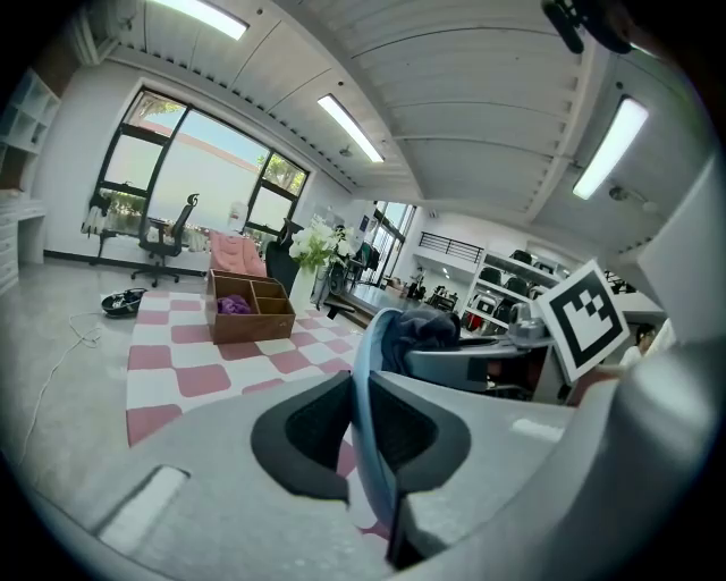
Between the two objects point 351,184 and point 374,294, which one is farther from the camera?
point 374,294

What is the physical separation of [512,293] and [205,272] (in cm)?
465.8

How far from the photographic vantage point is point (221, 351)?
0.910 feet

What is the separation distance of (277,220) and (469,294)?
3589 mm

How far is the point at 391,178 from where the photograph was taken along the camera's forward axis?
3075 mm

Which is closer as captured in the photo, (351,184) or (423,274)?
(351,184)

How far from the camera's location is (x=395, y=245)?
4.901 metres

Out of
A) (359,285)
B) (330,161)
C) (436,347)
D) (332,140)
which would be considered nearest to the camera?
(436,347)

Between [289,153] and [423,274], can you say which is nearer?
[289,153]

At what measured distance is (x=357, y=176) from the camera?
136.12 inches

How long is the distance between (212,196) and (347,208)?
2.931 m

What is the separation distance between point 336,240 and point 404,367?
466 millimetres

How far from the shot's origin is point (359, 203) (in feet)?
14.143

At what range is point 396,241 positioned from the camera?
4878 millimetres

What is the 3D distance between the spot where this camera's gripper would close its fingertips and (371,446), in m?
0.049

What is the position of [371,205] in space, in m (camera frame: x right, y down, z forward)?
(0.363, -2.396, 4.696)

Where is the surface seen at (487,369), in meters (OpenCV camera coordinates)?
(0.097, 0.061, 0.105)

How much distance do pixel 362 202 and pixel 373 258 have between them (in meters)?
1.628

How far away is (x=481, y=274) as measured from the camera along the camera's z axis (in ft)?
7.098

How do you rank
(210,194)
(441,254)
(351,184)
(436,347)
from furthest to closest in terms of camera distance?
(441,254) > (351,184) > (210,194) > (436,347)

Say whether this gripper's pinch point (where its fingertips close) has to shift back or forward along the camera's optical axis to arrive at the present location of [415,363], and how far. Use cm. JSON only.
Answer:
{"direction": "forward", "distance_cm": 3.3}

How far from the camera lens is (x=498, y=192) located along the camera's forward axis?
2.027 metres

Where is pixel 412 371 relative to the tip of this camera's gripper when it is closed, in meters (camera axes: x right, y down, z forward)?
(0.041, 0.023, 0.035)

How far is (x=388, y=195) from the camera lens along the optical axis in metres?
3.412

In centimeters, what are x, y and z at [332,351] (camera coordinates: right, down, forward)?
(-7.2, 17.4, 45.5)

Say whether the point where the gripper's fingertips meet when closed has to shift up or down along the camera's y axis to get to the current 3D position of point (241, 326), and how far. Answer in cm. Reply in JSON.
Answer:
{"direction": "down", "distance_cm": 2.8}

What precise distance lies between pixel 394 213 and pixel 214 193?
4.399 m
